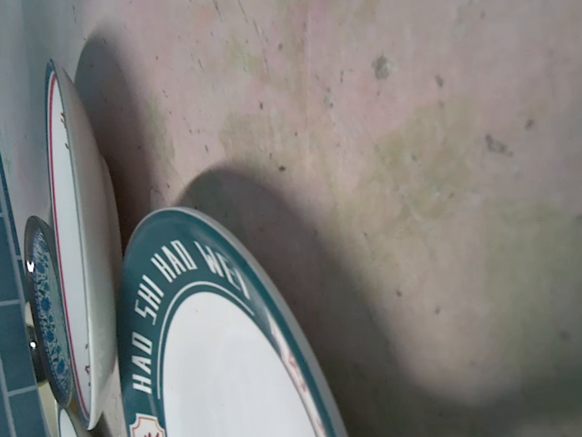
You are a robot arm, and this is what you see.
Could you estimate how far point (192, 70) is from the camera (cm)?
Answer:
About 16.8 centimetres.
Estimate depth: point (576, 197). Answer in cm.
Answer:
The depth is 6.2 centimetres.
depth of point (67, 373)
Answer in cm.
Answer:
Its depth is about 40.5 centimetres.
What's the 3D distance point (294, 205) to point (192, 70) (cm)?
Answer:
The distance is about 7.3 centimetres.
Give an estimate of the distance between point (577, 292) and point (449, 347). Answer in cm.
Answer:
approx 2.7 centimetres
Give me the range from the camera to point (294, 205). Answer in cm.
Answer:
I'd say 12.3 centimetres.
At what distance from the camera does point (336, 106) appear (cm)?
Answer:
Depth: 10.7 centimetres.
